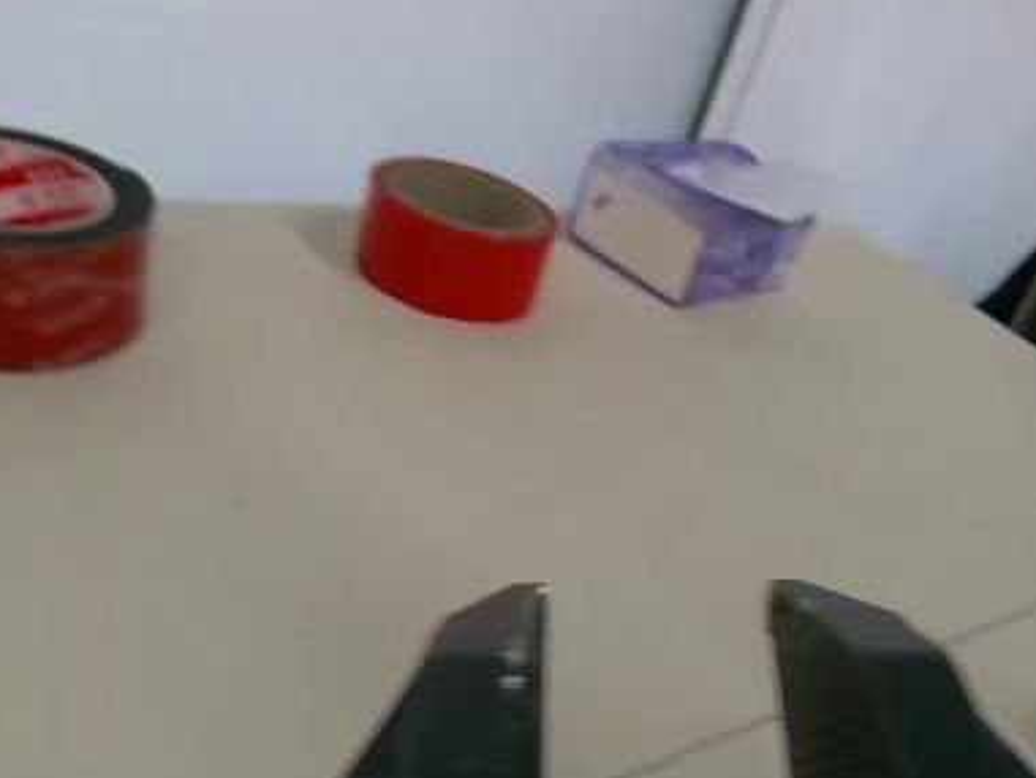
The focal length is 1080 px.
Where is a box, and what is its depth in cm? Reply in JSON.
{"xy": [697, 221], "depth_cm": 59.3}
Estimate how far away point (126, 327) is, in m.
0.41
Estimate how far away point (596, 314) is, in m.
0.57
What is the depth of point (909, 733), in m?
0.07
